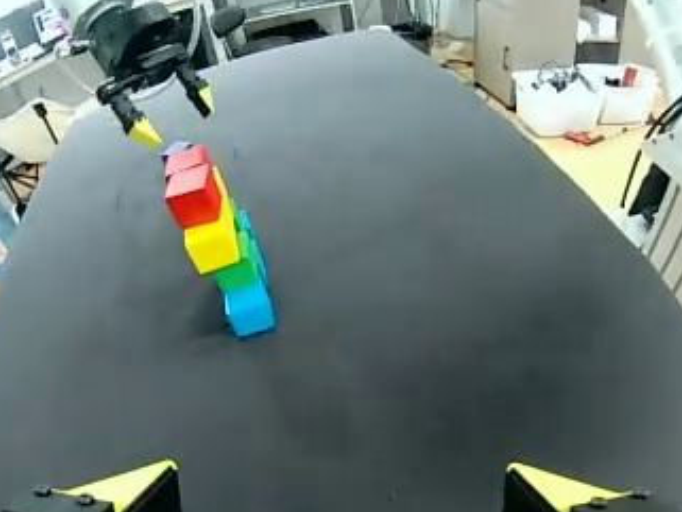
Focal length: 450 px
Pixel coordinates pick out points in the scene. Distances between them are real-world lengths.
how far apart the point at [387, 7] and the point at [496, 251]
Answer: 2943 mm
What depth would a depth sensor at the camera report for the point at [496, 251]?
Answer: 374 mm
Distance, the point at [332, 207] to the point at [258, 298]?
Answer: 151 mm
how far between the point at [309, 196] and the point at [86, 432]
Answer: 311 mm
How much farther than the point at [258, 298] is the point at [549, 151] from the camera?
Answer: 1503 mm
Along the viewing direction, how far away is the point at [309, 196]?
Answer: 463 mm
